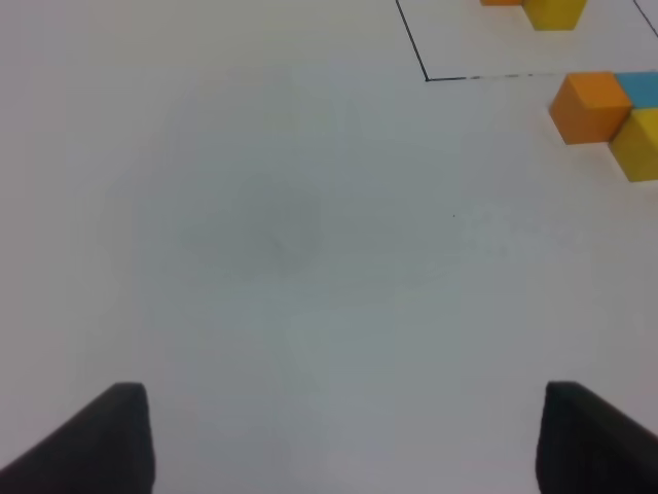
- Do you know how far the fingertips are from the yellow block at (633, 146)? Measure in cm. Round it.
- Roughly 42 centimeters.
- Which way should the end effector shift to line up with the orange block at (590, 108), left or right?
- It's right for the orange block at (590, 108).
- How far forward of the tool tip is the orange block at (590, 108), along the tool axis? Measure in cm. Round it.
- 37 centimeters or so.
